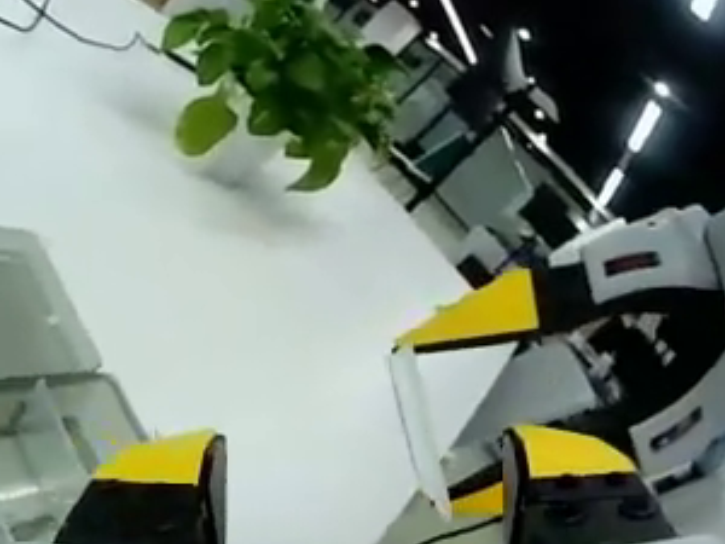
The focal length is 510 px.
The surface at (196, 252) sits 53.2 cm from the camera.
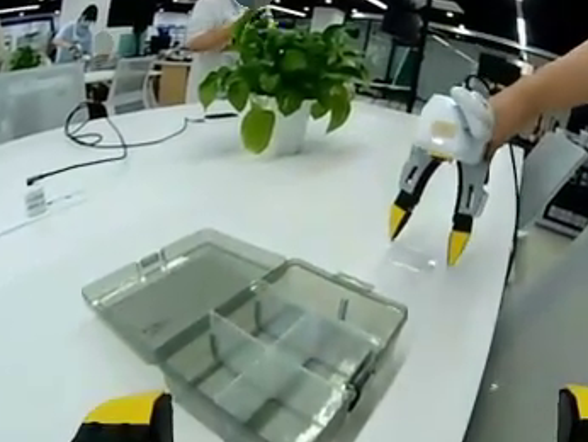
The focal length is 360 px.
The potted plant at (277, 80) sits 67.1 cm from the camera.
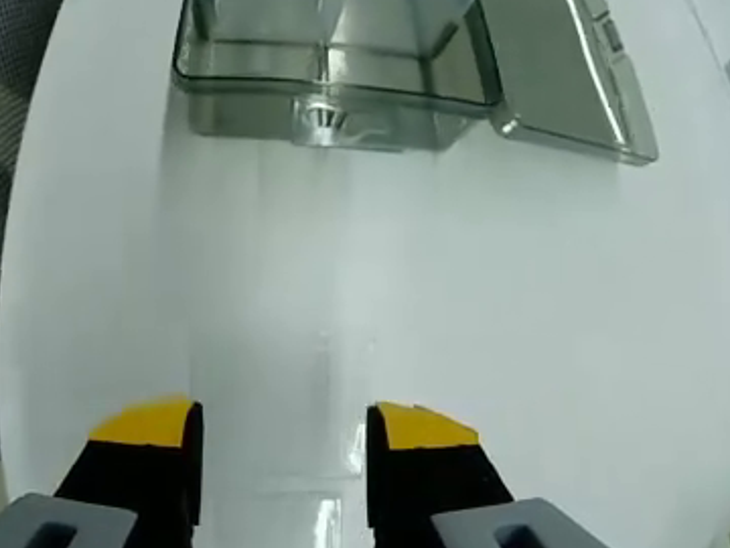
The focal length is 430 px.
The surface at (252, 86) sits 11.9 cm from the camera.
